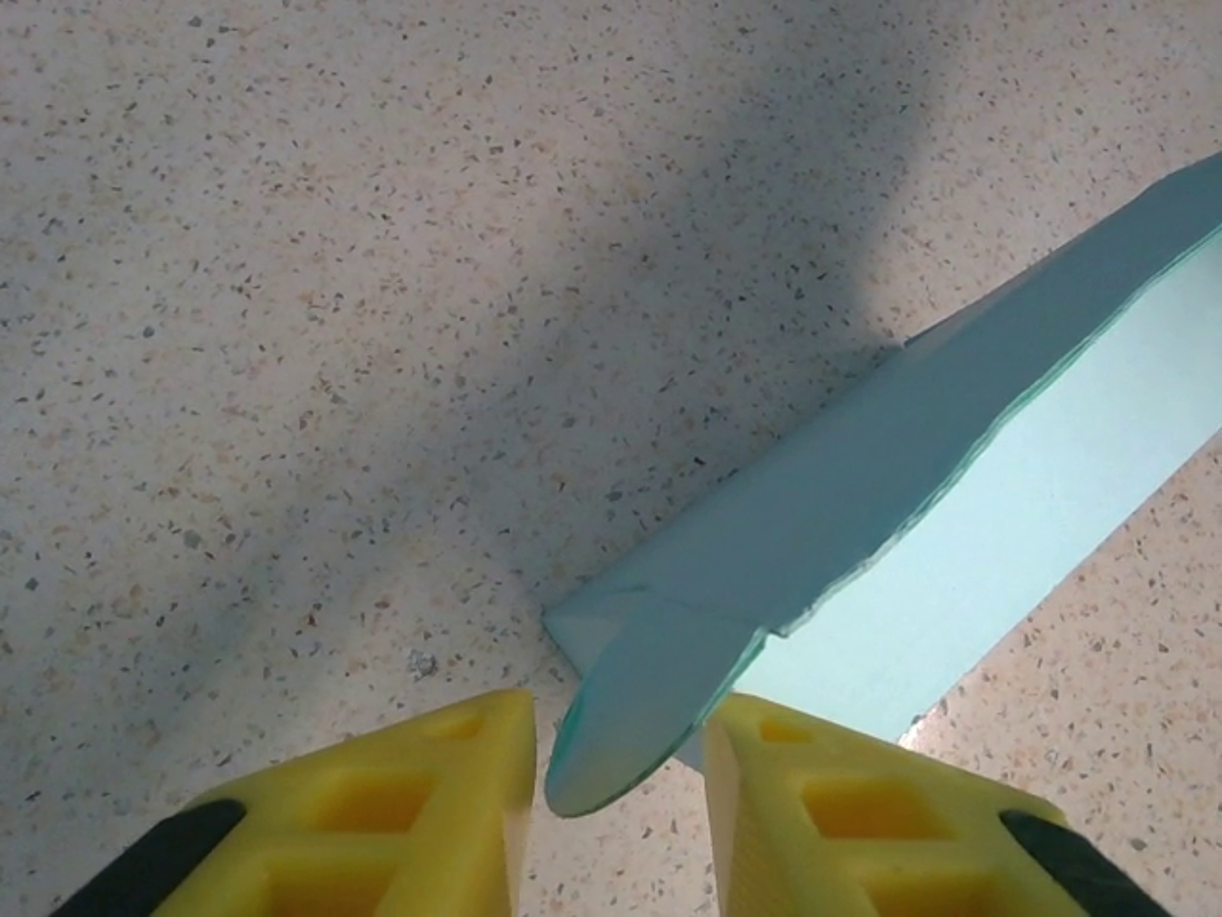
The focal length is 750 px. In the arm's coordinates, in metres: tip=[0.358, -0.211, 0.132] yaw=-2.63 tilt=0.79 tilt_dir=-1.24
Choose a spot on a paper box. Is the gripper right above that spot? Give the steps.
Paper box: pixel (837, 583)
Where the gripper would land: (621, 730)
Error right in the picture ≈ 0.020 m
Error up in the picture ≈ 0.017 m
Picture right, in the arm's axes = (cos(yaw), sin(yaw)) = (cos(-2.63), sin(-2.63)) = (-0.872, -0.490)
Picture up, in the arm's axes = (-sin(yaw), cos(yaw)) = (0.490, -0.872)
Move = error right × picture right + error up × picture up = 0.020 × (-0.872, -0.490) + 0.017 × (0.490, -0.872) = (-0.009, -0.025) m
Target = tip + move = (0.358, -0.211) + (-0.009, -0.025) = (0.349, -0.236) m
Length of the move = √((-0.009)² + (-0.025)²) = 0.027 m
Lined up (within 0.02 m)? 0.027 ≥ 0.02, so no
